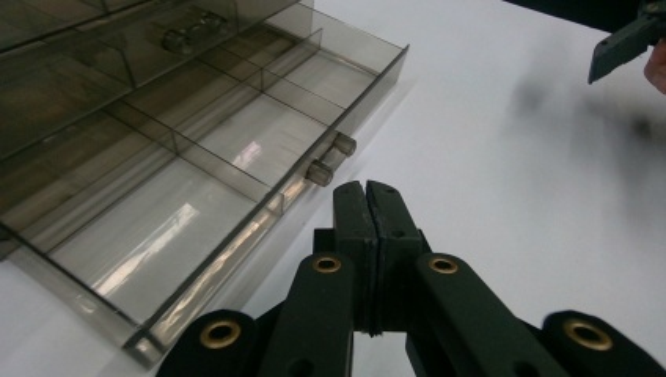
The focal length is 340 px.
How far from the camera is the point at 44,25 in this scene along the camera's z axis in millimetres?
112

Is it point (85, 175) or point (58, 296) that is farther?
point (85, 175)

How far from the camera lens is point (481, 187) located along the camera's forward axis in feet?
0.648

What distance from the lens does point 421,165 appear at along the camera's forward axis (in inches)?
7.96

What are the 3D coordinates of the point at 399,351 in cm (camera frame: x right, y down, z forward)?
(2.6, 6.5, 13.5)

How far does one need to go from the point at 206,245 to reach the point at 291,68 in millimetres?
147

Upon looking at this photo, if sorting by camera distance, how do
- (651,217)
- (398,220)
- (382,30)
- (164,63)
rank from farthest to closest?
(382,30) → (651,217) → (164,63) → (398,220)

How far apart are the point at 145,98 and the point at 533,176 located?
0.789 feet

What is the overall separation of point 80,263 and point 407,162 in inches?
6.56

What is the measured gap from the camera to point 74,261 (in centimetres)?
13.8

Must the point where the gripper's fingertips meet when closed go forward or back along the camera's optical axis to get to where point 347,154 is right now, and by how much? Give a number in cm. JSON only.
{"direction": "forward", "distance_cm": 6.4}

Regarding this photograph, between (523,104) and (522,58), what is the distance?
7.5 centimetres

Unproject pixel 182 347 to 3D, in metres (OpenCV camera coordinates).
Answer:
(-0.023, 0.024, 0.051)

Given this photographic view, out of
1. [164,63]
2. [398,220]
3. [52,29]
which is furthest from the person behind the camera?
[164,63]

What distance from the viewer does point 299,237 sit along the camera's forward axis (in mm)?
160

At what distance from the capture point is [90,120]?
0.603ft

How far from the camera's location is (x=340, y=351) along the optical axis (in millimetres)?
49

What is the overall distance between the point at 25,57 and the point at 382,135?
0.549ft

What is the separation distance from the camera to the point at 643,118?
0.890 ft

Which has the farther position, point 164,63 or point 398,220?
point 164,63

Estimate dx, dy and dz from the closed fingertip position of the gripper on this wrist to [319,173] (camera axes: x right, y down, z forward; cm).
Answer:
(-1.6, -1.5, 4.8)

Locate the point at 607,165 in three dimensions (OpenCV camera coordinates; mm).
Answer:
(184, -15, 227)

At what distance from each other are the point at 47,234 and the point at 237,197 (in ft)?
0.260

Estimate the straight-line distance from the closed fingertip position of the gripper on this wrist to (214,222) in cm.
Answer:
7.9

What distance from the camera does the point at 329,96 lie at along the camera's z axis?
0.231m

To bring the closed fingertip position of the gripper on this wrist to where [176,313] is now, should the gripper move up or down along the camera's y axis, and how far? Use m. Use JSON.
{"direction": "down", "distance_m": 0.034}

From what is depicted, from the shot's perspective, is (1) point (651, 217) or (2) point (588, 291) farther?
(1) point (651, 217)
